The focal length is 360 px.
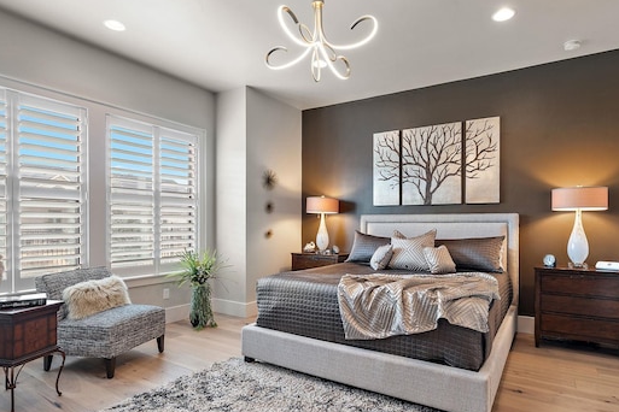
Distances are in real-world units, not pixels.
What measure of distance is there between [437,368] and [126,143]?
366cm

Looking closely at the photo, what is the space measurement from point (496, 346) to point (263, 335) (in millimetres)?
1688

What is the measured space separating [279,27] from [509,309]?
3.33 meters

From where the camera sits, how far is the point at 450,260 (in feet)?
11.1

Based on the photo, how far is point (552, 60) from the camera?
142 inches

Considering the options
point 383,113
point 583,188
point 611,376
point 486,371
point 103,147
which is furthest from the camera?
point 383,113

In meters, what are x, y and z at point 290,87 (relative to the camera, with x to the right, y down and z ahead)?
(-0.23, -1.49, 4.64)

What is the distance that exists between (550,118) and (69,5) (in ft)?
14.7

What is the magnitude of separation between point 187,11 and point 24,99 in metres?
1.59

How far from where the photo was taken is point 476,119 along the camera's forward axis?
4.05 metres

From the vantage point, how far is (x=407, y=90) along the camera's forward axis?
181 inches

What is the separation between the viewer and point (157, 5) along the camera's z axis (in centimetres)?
295

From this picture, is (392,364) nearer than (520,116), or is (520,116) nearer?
(392,364)

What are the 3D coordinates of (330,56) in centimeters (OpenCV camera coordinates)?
(21, -148, 364)

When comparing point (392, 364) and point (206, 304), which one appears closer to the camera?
point (392, 364)

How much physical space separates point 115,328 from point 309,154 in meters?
3.45

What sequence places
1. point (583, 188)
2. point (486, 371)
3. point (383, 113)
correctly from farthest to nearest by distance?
point (383, 113) > point (583, 188) > point (486, 371)

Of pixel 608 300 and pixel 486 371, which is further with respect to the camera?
pixel 608 300

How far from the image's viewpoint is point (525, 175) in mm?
3760

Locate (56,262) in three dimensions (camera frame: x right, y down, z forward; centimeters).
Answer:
(-227, 51, 341)

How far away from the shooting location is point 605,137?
3.35 metres

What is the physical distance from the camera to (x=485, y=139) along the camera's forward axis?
3.97m

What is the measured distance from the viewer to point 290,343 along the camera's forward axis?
8.76 ft
